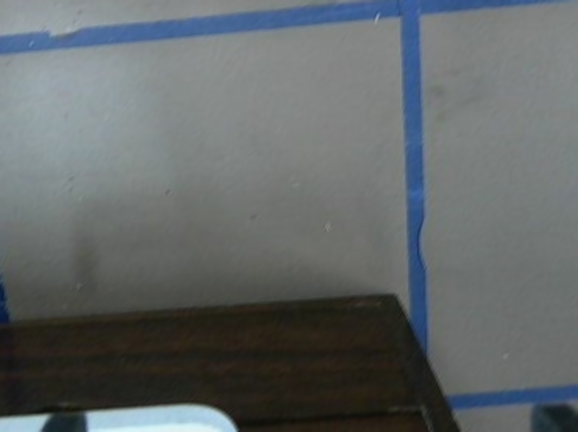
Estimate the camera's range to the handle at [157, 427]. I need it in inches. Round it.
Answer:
Approximately 10 inches
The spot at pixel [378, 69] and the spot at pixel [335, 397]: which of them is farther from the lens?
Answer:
The spot at pixel [378, 69]
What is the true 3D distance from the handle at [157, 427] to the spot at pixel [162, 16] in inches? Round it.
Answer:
Approximately 8 inches
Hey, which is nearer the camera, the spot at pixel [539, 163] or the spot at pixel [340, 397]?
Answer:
The spot at pixel [340, 397]
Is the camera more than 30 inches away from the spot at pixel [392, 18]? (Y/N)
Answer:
N
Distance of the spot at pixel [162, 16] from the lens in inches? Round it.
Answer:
Approximately 15 inches
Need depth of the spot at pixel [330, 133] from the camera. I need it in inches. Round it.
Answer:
Approximately 16 inches
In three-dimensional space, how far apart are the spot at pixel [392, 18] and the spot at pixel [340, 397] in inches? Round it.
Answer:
Approximately 8 inches
